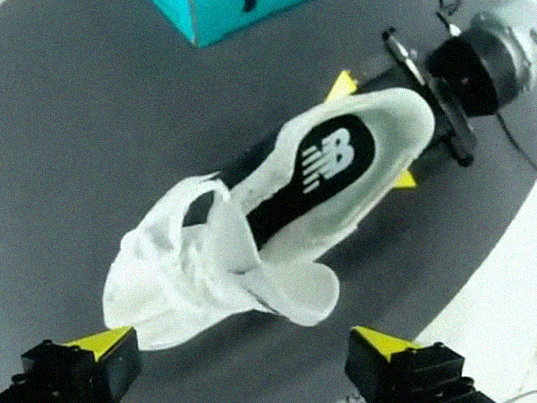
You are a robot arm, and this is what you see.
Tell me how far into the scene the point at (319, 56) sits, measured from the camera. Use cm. ~27.7 centimeters
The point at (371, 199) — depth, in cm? ~20.7 centimeters
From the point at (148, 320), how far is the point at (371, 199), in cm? ~19.1 centimeters
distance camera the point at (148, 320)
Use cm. ~19.8 centimeters
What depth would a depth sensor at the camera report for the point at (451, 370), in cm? ~6.6 centimeters
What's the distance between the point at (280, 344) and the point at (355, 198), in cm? ~16.1 centimeters
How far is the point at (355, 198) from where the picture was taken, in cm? ~22.0 centimeters
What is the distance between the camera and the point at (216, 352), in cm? ~25.8 centimeters
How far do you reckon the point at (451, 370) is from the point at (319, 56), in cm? ~29.2 centimeters
